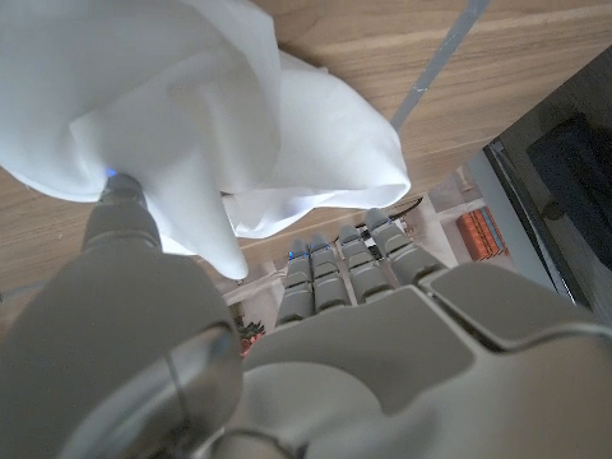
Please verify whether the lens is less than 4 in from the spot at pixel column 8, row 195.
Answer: no
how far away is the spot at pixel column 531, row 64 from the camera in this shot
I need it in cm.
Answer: 28.5 cm
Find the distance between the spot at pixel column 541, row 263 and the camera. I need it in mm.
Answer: 1628 mm
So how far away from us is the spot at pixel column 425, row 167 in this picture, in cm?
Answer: 45.3 cm
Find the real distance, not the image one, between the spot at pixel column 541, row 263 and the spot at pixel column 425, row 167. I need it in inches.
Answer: 64.5 in
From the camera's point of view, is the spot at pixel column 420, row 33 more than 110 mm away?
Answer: yes
